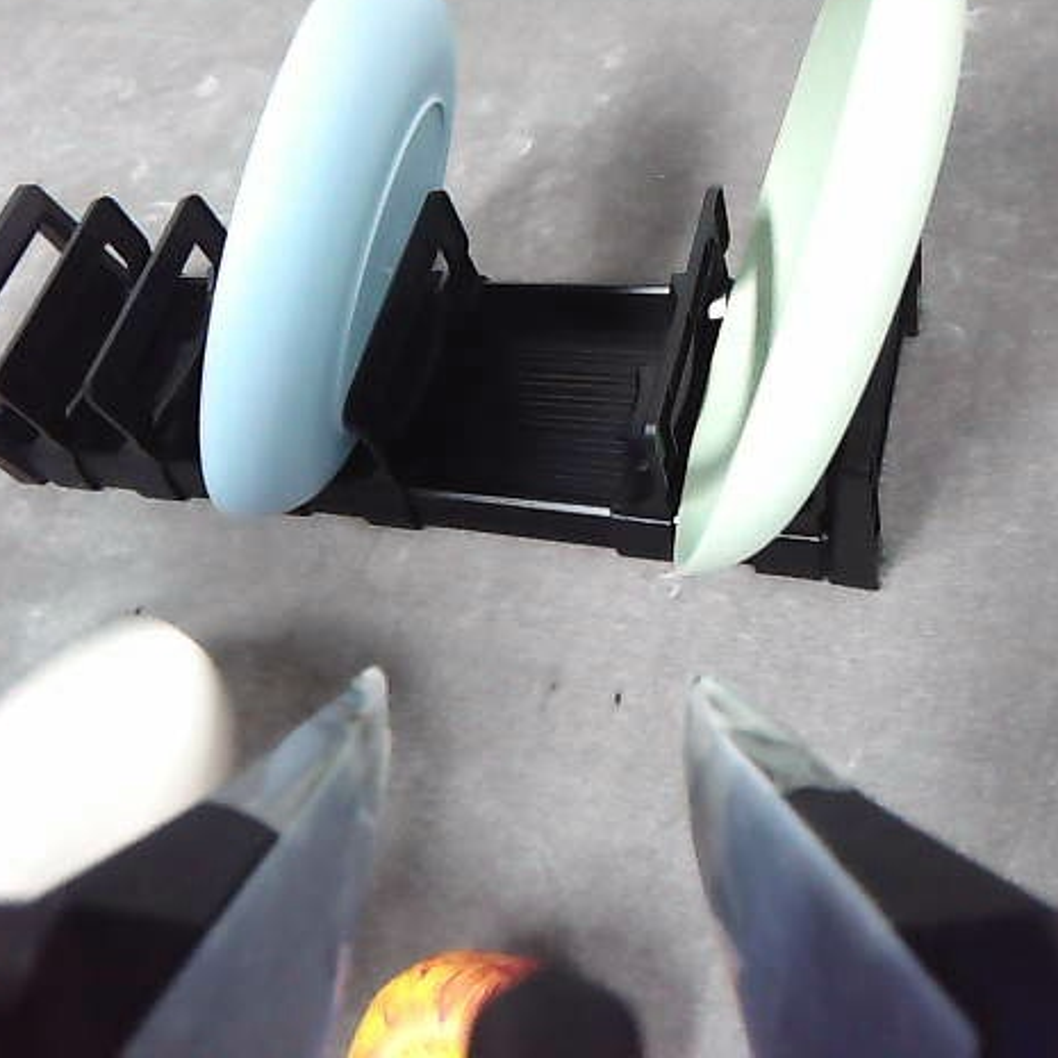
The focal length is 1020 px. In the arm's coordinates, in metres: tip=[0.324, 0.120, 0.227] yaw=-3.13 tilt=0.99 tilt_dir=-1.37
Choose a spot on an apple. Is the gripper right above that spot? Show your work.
Apple: at (451, 1009)
Spot straight below the gripper: (726, 987)
Gap right in the image: about -0.065 m
Gap up in the image: about -0.011 m
Image right, in the arm's axes = (cos(yaw), sin(yaw)) = (cos(-3.13), sin(-3.13)) = (-1.000, -0.012)
Image up, in the arm's axes = (-sin(yaw), cos(yaw)) = (0.012, -1.000)
Move = gap right * image right + gap up * image up = -0.065 * (-1.000, -0.012) + (-0.011) * (0.012, -1.000) = (0.065, 0.012) m
Target = tip + move = (0.324, 0.120) + (0.065, 0.012) = (0.389, 0.132) m
Distance to move = sqrt(0.065^2 + 0.012^2) = 0.066 m
Lined up (within 0.02 m)? 0.066 >= 0.02, so no
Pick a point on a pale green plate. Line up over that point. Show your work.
Pale green plate: at (827, 240)
Spot straight below the gripper: (726, 987)
Gap right in the image: about 0.051 m
Gap up in the image: about 0.109 m
Image right, in the arm's axes = (cos(yaw), sin(yaw)) = (cos(-3.13), sin(-3.13)) = (-1.000, -0.012)
Image up, in the arm's axes = (-sin(yaw), cos(yaw)) = (0.012, -1.000)
Move = gap right * image right + gap up * image up = 0.051 * (-1.000, -0.012) + 0.109 * (0.012, -1.000) = (-0.050, -0.110) m
Target = tip + move = (0.324, 0.120) + (-0.050, -0.110) = (0.274, 0.010) m
Distance to move = sqrt((-0.050)^2 + (-0.110)^2) = 0.121 m
Lined up already (within 0.02 m)? 0.121 >= 0.02, so no
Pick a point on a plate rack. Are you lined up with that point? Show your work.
Plate rack: at (542, 399)
Spot straight below the gripper: (726, 987)
Gap right in the image: about -0.053 m
Gap up in the image: about 0.224 m
Image right, in the arm's axes = (cos(yaw), sin(yaw)) = (cos(-3.13), sin(-3.13)) = (-1.000, -0.012)
Image up, in the arm's axes = (-sin(yaw), cos(yaw)) = (0.012, -1.000)
Move = gap right * image right + gap up * image up = -0.053 * (-1.000, -0.012) + 0.224 * (0.012, -1.000) = (0.056, -0.223) m
Target = tip + move = (0.324, 0.120) + (0.056, -0.223) = (0.380, -0.103) m
Distance to move = sqrt(0.056^2 + (-0.223)^2) = 0.230 m
Lined up (within 0.02 m)? 0.230 >= 0.02, so no
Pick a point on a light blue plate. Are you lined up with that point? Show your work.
Light blue plate: at (326, 240)
Spot straight below the gripper: (726, 987)
Gap right in the image: about -0.074 m
Gap up in the image: about 0.164 m
Image right, in the arm's axes = (cos(yaw), sin(yaw)) = (cos(-3.13), sin(-3.13)) = (-1.000, -0.012)
Image up, in the arm's axes = (-sin(yaw), cos(yaw)) = (0.012, -1.000)
Move = gap right * image right + gap up * image up = -0.074 * (-1.000, -0.012) + 0.164 * (0.012, -1.000) = (0.076, -0.163) m
Target = tip + move = (0.324, 0.120) + (0.076, -0.163) = (0.400, -0.043) m
Distance to move = sqrt(0.076^2 + (-0.163)^2) = 0.180 m
Lined up (within 0.02 m)? 0.180 >= 0.02, so no
